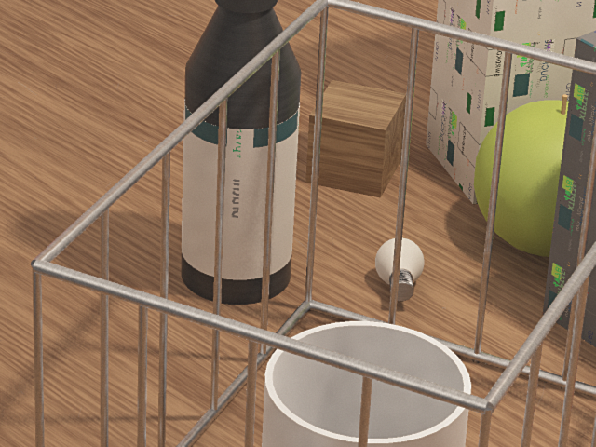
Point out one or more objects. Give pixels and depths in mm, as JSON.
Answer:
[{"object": "cube", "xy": [358, 138], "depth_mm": 1227}]

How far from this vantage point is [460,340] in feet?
3.715

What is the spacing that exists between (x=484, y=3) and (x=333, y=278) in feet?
0.530

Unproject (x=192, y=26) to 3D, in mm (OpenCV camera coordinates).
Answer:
(-64, -119, 1400)

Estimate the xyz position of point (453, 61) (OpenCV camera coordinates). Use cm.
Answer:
(8.3, -8.6, 123.5)

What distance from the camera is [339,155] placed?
4.056ft

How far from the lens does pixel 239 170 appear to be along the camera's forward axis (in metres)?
1.108

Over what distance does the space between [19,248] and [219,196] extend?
8.35 inches

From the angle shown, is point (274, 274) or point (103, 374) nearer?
point (103, 374)

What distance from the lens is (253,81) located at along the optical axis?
1.087 meters

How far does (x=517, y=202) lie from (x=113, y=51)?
317mm

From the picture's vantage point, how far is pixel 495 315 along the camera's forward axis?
1.152 m

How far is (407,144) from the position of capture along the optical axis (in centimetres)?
107.4

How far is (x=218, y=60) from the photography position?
3.568 feet

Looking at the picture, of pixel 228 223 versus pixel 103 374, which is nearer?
pixel 103 374

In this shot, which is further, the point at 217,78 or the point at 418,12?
the point at 418,12

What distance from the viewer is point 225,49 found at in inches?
42.73

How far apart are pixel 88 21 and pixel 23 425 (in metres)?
0.402
